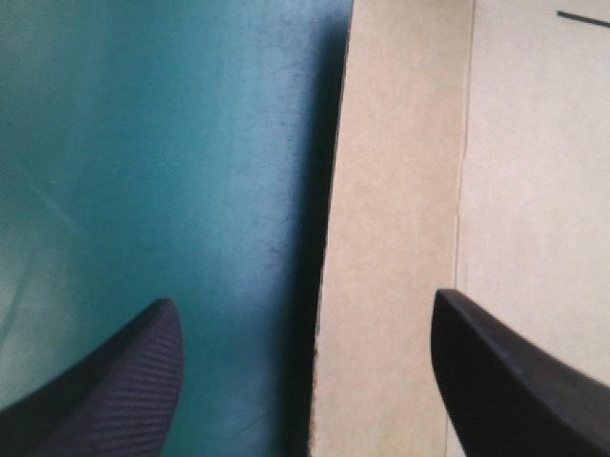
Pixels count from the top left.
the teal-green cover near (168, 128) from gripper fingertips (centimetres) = 17
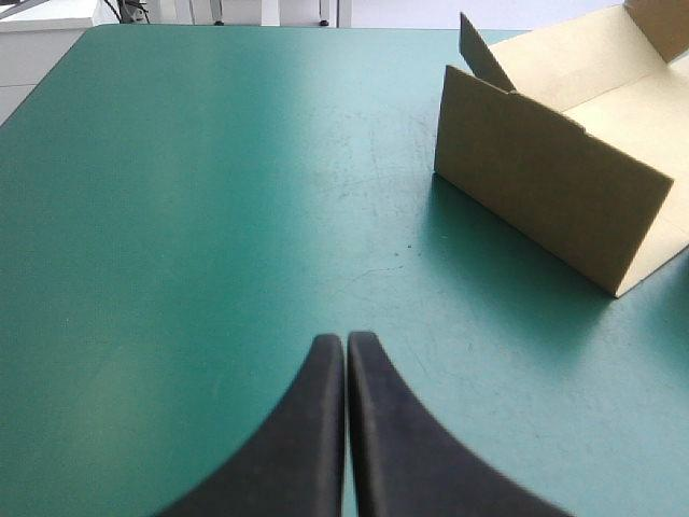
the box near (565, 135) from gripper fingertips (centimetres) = 27
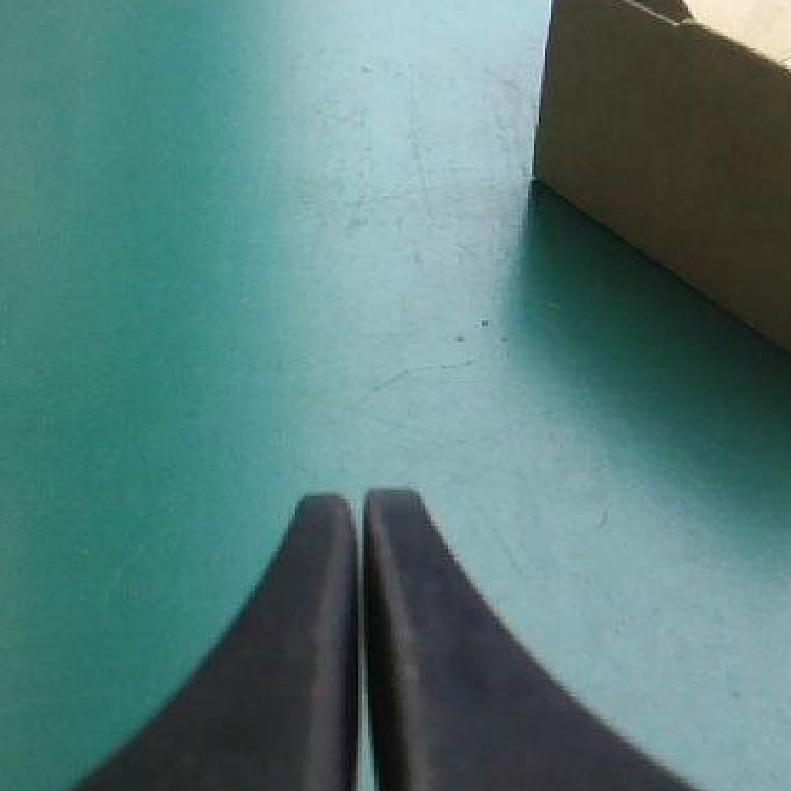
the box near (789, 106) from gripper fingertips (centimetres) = 28
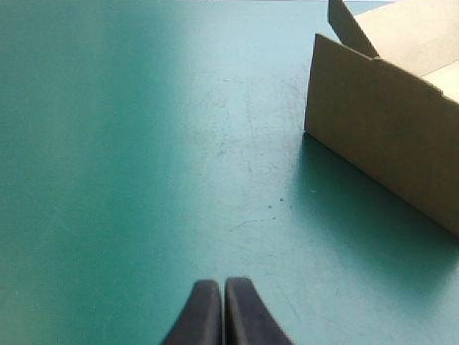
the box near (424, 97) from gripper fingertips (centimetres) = 28
